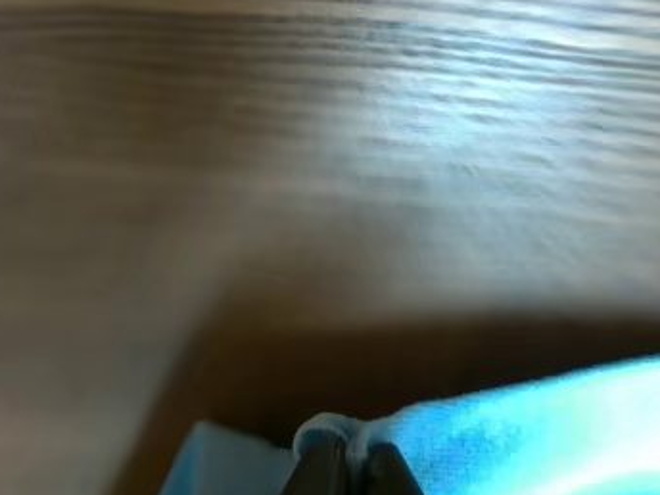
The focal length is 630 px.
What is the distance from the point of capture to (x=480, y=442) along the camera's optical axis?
14.3cm

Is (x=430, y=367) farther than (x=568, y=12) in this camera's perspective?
Yes

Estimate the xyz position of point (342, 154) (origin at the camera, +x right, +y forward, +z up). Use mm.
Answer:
(3, 134, 20)

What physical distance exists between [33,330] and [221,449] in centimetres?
5.1

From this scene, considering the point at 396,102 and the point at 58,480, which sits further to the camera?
the point at 58,480

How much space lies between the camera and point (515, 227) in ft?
0.454

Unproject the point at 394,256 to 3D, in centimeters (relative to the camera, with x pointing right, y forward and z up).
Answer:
(1.5, 14.0, -0.2)

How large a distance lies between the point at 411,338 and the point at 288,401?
0.108 feet

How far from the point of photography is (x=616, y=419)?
0.146m

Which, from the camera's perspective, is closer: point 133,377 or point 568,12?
point 568,12

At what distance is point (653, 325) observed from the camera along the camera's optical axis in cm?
14.5

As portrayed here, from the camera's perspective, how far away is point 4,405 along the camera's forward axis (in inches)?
5.86

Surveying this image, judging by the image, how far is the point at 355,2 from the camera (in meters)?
0.127

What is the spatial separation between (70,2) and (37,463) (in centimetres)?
10.6

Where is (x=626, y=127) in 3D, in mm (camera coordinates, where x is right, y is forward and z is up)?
(65, 133, 26)

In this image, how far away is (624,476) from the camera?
0.152 m

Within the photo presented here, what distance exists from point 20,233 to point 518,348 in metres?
0.116

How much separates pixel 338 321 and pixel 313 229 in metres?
0.022

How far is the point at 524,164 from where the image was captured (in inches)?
5.30

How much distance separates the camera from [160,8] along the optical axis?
0.127 metres

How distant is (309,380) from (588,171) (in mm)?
79
